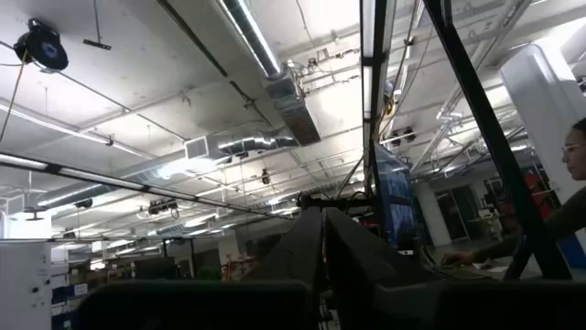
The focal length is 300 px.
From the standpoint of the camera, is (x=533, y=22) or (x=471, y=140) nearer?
(x=533, y=22)

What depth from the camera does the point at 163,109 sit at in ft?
9.224

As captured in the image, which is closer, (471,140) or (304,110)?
(304,110)

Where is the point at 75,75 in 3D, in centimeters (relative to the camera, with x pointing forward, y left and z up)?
(217.8, 163.5, 68.2)

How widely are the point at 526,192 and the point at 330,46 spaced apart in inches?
85.72

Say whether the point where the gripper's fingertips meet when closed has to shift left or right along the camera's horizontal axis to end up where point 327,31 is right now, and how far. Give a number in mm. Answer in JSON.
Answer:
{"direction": "right", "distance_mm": 246}

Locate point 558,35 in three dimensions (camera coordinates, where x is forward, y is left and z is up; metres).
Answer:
(3.027, -2.713, 1.361)

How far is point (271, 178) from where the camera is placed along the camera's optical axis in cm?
477.8

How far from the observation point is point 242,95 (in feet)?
9.578

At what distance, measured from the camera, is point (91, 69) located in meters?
2.165

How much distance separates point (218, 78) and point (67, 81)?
1.124 m

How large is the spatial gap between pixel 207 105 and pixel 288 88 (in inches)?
34.31

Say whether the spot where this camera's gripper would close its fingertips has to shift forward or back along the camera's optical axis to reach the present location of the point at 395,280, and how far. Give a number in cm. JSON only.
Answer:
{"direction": "back", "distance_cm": 5.3}

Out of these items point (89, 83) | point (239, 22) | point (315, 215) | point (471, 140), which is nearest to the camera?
point (315, 215)

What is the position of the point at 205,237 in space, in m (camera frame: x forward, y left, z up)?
(4.345, 1.322, -1.031)

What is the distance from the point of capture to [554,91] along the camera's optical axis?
9.036 feet

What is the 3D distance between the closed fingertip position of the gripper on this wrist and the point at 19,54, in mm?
2402

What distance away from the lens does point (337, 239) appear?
0.082 metres

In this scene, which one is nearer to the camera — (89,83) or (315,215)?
(315,215)

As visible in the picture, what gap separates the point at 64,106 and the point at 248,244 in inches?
107.99

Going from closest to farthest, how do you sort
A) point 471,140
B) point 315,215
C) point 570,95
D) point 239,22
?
point 315,215
point 239,22
point 570,95
point 471,140

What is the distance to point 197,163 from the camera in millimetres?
3270

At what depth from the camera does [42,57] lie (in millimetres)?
1738

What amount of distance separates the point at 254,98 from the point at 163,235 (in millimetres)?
2643

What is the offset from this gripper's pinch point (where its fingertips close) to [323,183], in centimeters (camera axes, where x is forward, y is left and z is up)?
(480.7, -45.4, -24.8)

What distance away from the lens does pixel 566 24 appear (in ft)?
9.713

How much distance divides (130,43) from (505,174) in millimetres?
2318
